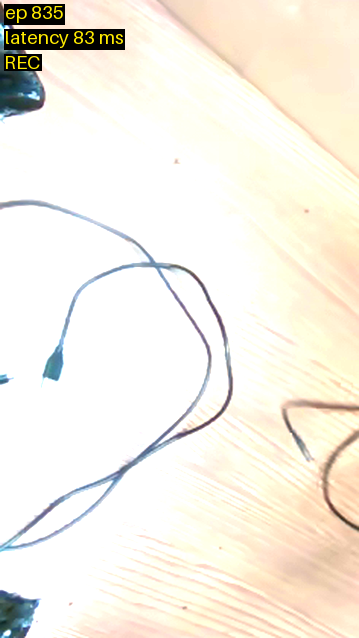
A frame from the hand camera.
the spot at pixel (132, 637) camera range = 50.4 cm
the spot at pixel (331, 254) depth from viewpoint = 66.3 cm
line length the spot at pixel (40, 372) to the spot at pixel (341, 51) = 47.8 cm
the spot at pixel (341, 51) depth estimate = 56.2 cm
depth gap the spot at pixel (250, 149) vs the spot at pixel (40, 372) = 12.9 cm
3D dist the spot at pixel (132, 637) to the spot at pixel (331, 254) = 52.2 cm
